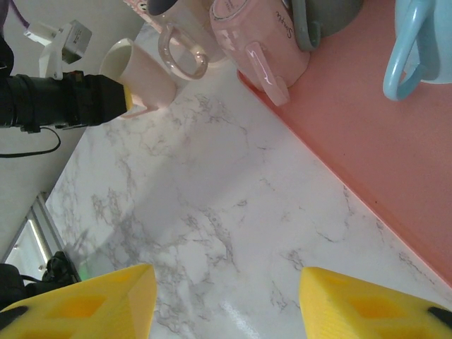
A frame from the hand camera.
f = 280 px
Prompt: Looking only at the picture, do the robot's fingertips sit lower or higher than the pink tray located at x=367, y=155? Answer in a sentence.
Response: In the picture, the robot's fingertips appear lower than the pink tray located at x=367, y=155.

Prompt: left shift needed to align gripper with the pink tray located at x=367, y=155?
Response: nope

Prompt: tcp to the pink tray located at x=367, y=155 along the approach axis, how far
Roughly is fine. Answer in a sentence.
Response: Along where the gripper points, the separation between its tips and the pink tray located at x=367, y=155 is 18 cm.

